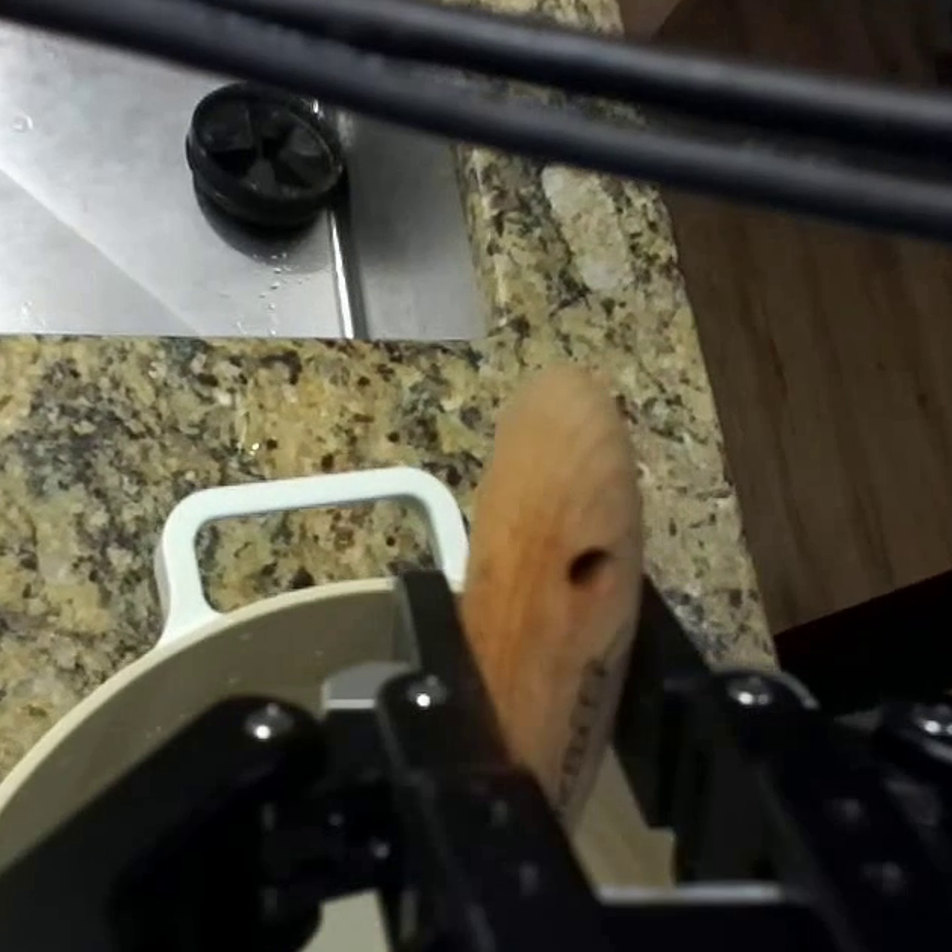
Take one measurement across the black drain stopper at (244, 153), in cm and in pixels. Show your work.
Actual size ≈ 8.4 cm
Edges: (186, 138), (340, 178)
Size in the image = √((340 - 186)² + (178 - 138)²) = 159 px
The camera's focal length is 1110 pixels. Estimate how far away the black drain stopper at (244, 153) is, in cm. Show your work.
Depth = focal length × actual size / size in the image = 1110 × 8.4 / 159 = 58.6 cm
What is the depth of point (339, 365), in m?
0.414
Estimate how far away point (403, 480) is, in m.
0.288
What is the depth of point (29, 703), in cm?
34.8
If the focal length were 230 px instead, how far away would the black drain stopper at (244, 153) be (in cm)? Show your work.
Depth = focal length × actual size / size in the image = 230 × 8.4 / 159 = 12.2 cm
